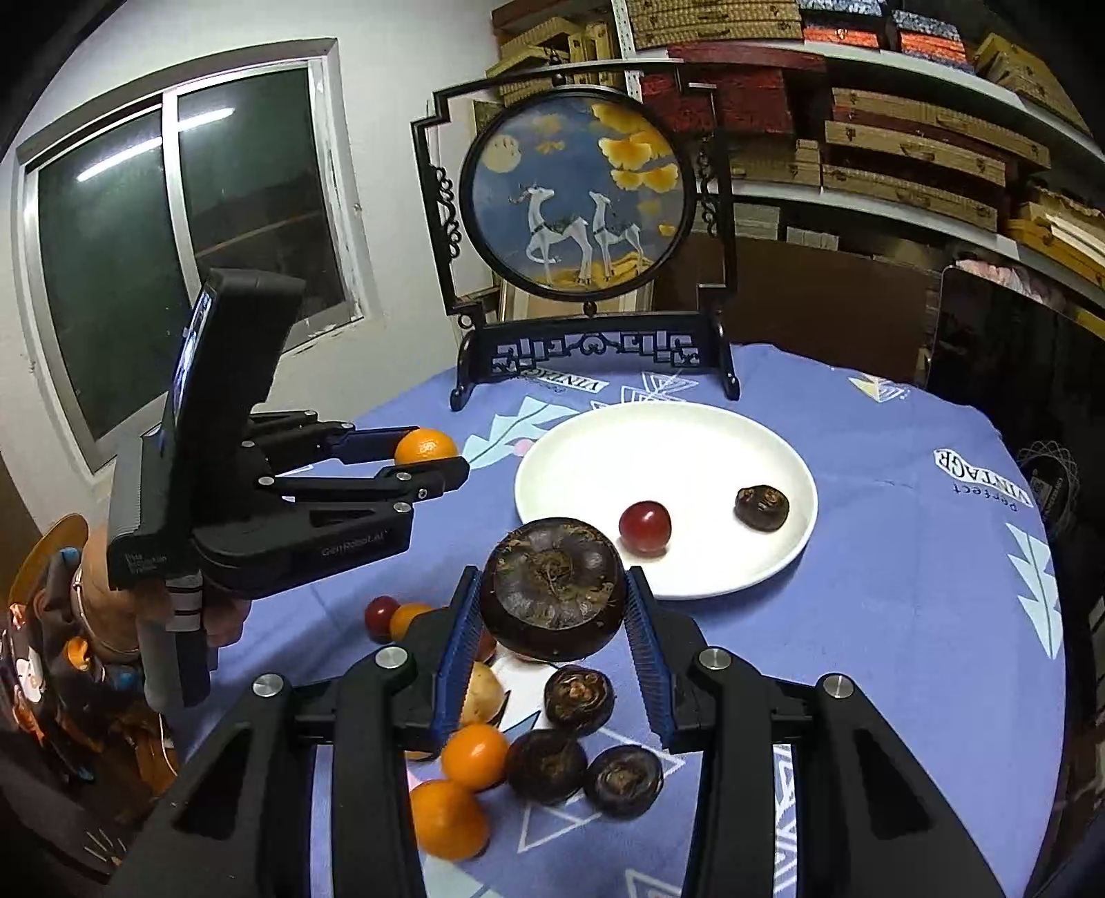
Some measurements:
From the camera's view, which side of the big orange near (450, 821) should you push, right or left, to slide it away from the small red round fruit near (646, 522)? Right.
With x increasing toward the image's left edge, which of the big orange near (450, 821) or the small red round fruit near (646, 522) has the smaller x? The small red round fruit.
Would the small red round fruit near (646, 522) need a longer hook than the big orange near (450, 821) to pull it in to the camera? Yes.
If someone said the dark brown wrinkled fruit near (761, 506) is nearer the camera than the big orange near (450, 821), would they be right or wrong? Wrong.
